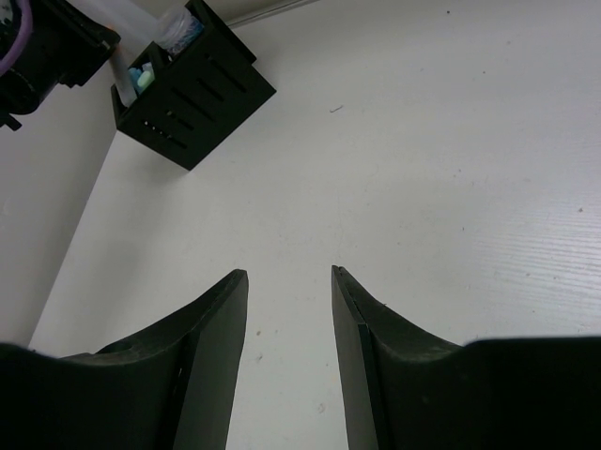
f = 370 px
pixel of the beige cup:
Not in view.
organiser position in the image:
(x=192, y=94)
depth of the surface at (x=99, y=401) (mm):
46
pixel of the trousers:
Not found.
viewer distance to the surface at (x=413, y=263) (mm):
346
